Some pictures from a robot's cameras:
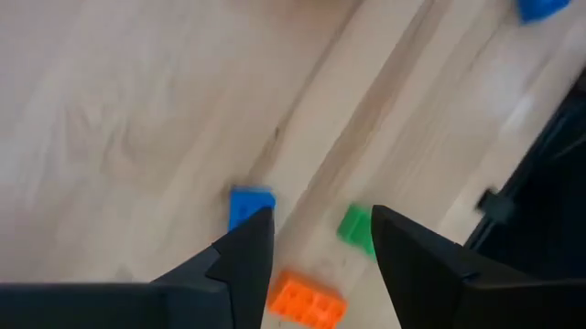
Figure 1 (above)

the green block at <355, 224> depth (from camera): 24.4 centimeters
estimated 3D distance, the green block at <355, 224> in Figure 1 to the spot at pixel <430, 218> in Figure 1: 8.9 centimeters
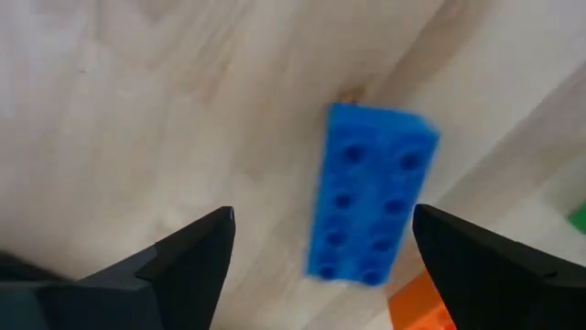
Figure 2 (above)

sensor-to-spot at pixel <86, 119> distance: 11.1 centimeters
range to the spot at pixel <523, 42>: 9.0 centimeters
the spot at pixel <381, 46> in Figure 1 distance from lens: 22.9 centimeters
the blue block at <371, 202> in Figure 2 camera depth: 9.7 centimeters
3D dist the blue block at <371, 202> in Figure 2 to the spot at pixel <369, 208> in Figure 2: 0.3 centimeters
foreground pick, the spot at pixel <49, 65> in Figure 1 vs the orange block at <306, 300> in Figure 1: the spot at pixel <49, 65> in Figure 1
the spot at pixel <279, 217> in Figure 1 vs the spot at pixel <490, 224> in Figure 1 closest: the spot at pixel <279, 217> in Figure 1
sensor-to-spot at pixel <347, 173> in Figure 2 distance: 9.3 centimeters
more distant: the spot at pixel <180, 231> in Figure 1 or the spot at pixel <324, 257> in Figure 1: the spot at pixel <324, 257> in Figure 1
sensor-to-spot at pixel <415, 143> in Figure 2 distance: 8.7 centimeters
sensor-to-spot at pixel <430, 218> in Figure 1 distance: 28.3 centimeters
